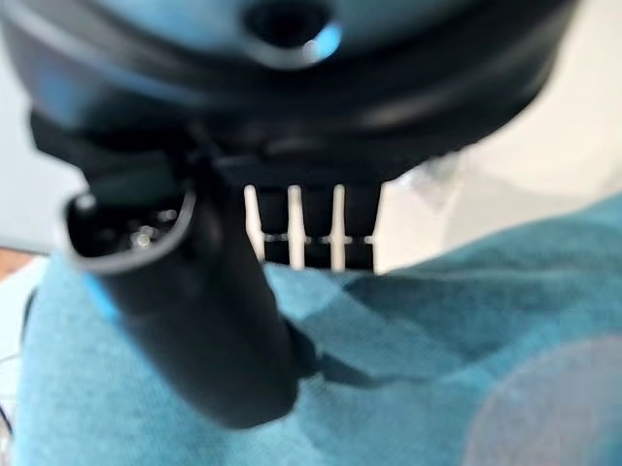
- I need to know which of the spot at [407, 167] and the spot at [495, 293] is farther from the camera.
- the spot at [495, 293]
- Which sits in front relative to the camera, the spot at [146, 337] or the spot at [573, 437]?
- the spot at [146, 337]
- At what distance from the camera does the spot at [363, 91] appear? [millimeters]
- 49 millimeters
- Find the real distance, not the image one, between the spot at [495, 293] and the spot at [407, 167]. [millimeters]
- 90 millimeters
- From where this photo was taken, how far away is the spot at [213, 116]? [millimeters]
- 50 millimeters
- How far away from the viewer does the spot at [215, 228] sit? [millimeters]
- 66 millimeters
